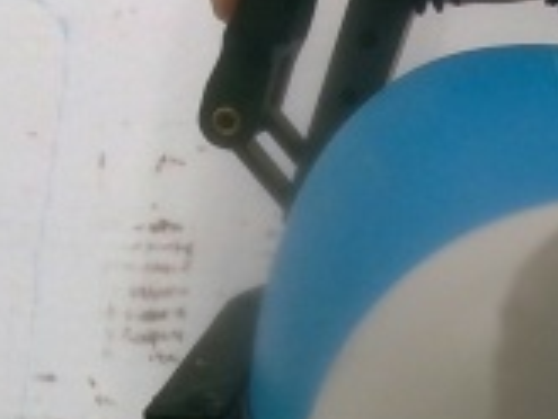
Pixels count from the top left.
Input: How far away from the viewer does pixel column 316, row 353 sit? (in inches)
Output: Looks like 3.2 in.
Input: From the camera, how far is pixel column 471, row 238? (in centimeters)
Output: Somewhere near 6.9 cm.
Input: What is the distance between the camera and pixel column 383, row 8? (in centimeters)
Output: Estimated at 13.5 cm.
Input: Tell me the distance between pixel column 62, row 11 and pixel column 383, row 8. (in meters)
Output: Just about 0.324 m.
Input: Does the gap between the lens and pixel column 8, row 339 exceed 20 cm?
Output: Yes
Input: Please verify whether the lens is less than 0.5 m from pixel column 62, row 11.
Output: Yes
